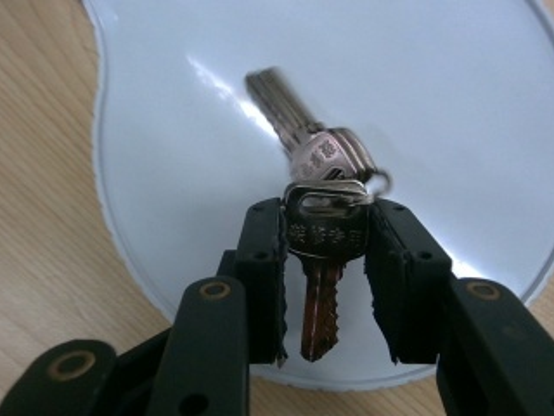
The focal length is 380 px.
What's the depth to point (148,28)? (Unit: m) 0.132 metres
distance camera point (388,357)
(Unit: m) 0.125 metres
Looking at this photo, what's the depth of point (466,177)? (Unit: m) 0.129 metres
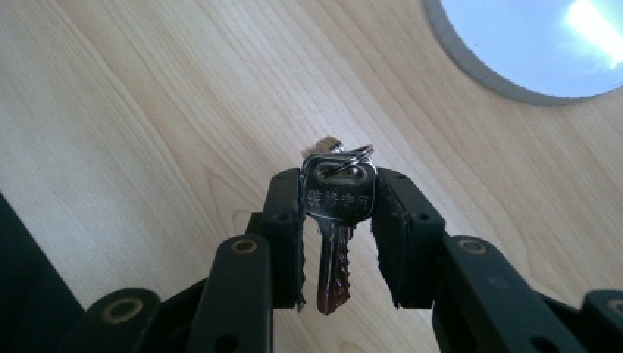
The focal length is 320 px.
What's the depth to point (475,63)? (Unit: m) 0.203 metres
distance camera point (156,284)
(Unit: m) 0.183 metres
Looking at this photo, what's the depth of point (482,153)? (Unit: m) 0.206 metres
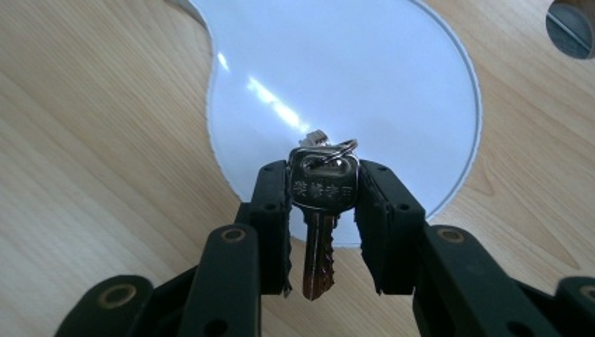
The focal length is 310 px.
What's the depth to point (275,221)? (Unit: m) 0.076 metres
distance camera point (493,222)
(Unit: m) 0.196 metres
Looking at this photo, what's the depth of point (517,148)? (Unit: m) 0.200 metres
